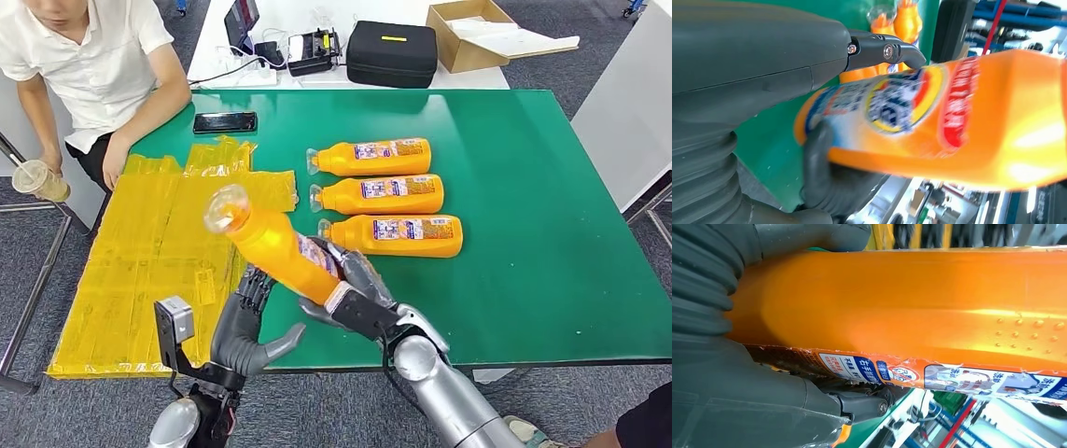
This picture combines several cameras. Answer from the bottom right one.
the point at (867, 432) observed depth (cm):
69.5
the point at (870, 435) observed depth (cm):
72.6
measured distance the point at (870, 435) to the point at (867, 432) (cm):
4.3
